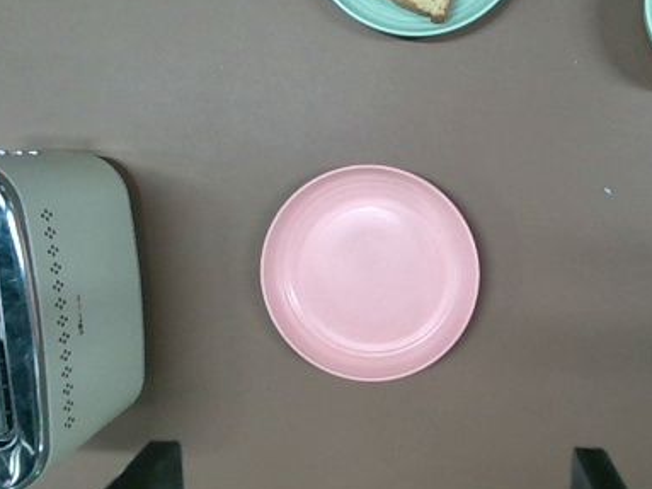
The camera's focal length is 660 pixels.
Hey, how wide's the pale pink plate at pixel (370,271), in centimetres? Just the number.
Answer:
20.2
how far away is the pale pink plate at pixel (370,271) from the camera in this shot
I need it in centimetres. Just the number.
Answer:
61.8
